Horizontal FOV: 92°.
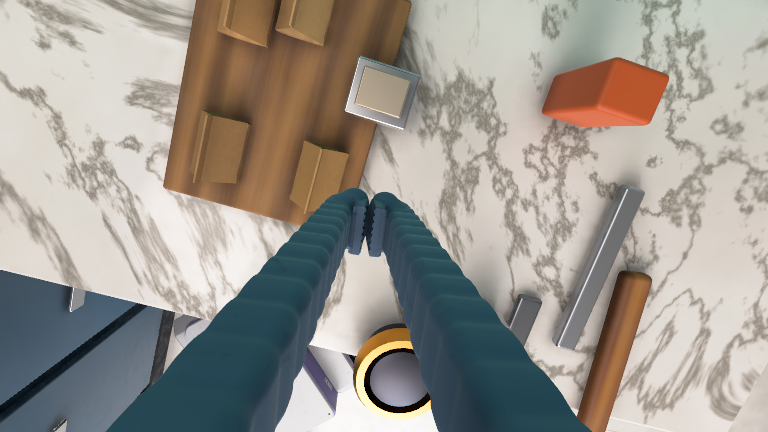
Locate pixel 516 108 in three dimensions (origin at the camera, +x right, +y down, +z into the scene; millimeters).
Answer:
(165, -134, 464)

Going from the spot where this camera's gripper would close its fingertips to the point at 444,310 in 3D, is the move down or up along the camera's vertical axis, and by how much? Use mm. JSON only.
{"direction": "down", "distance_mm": 28}

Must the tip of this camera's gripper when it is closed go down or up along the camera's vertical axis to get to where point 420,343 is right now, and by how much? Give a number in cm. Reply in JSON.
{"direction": "down", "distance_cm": 4.5}

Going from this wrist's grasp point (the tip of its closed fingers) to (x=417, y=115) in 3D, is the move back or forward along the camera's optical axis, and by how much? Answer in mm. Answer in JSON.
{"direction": "forward", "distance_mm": 158}

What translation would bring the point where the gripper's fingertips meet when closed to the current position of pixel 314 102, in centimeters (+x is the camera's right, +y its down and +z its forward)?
(-6.8, -13.7, 13.5)

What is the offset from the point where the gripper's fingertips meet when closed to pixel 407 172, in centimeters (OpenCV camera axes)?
(4.4, -6.0, 17.3)

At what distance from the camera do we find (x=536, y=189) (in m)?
0.49

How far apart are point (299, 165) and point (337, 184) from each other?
0.163 ft

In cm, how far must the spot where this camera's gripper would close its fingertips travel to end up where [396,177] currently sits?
18.4

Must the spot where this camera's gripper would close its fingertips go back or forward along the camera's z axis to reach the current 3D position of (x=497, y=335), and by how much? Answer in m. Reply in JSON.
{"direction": "back", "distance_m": 0.192}

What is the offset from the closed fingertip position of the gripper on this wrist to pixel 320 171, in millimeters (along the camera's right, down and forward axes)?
(-57, -53, 111)

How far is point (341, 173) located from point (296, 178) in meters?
0.05

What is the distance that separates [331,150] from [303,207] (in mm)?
72

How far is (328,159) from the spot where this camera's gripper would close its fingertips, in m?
0.14

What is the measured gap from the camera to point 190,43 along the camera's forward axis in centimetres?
41.8

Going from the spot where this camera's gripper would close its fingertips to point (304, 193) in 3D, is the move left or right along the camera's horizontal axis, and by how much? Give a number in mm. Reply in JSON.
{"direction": "left", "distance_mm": 77}

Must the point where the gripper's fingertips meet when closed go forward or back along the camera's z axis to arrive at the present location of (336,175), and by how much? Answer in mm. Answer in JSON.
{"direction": "forward", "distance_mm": 136}

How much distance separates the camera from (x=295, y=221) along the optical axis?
469mm

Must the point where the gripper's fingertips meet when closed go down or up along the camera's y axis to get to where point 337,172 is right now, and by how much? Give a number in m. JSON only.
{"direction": "up", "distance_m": 0.055}

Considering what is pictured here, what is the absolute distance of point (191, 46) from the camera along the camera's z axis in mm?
419
